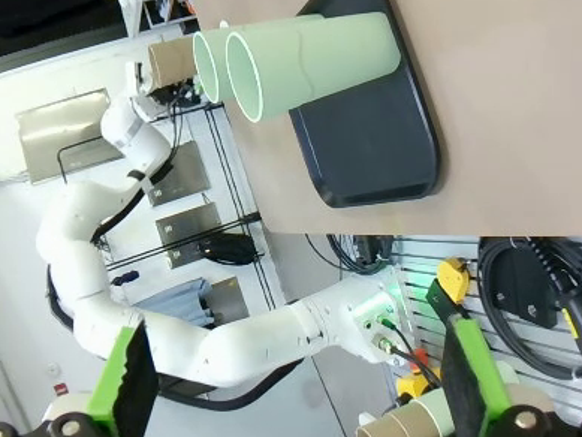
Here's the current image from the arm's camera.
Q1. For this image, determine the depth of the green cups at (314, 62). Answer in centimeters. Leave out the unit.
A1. 47.8

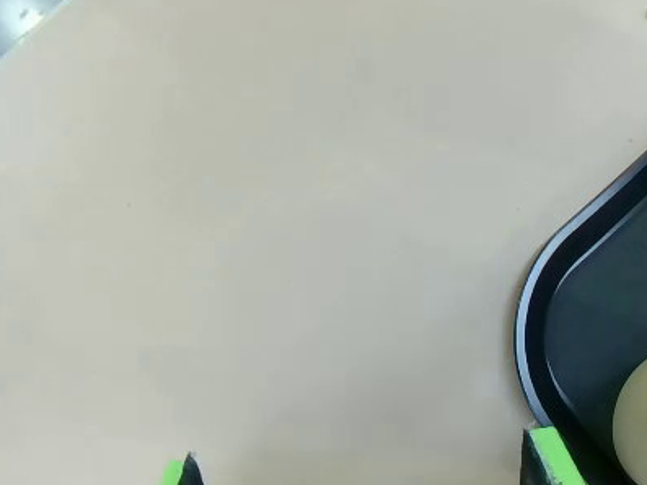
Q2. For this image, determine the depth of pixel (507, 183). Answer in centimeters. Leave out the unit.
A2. 24.3

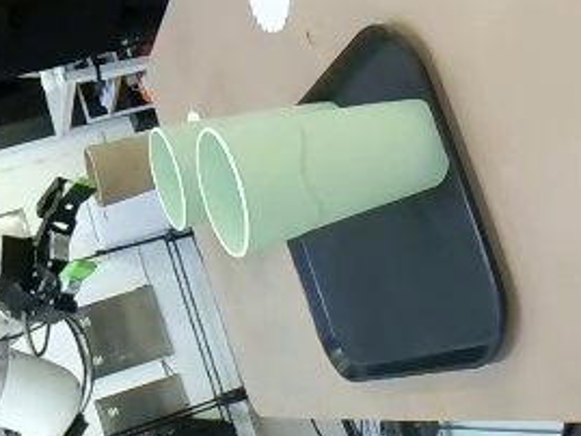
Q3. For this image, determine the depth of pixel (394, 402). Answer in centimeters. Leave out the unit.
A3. 72.2

